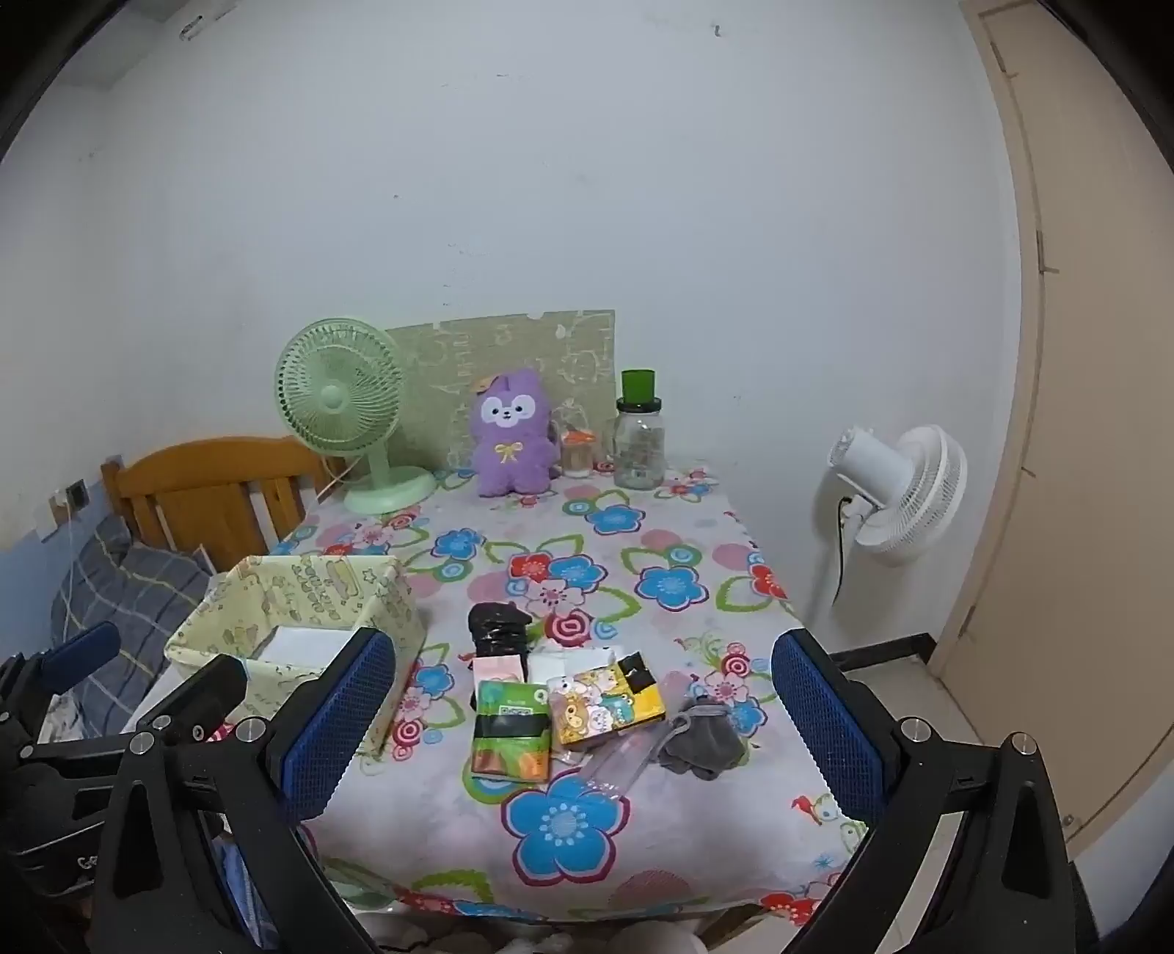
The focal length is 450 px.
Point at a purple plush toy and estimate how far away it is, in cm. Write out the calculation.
Position in the image: (515, 452)
Endpoints: (472, 434), (548, 429)
Size in the image = √((548 − 472)² + (434 − 429)²) = 76 px
Actual size ≈ 12.8 cm
Depth = focal length × actual size / size in the image = 450 × 12.8 / 76 = 75.8 cm
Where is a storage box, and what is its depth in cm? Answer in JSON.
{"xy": [263, 594], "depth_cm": 39.1}
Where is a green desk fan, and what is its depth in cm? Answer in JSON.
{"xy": [340, 379], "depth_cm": 56.2}
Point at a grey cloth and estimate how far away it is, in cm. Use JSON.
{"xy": [703, 743], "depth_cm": 27.0}
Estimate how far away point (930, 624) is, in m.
1.104
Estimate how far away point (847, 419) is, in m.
0.826
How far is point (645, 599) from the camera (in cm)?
47.2
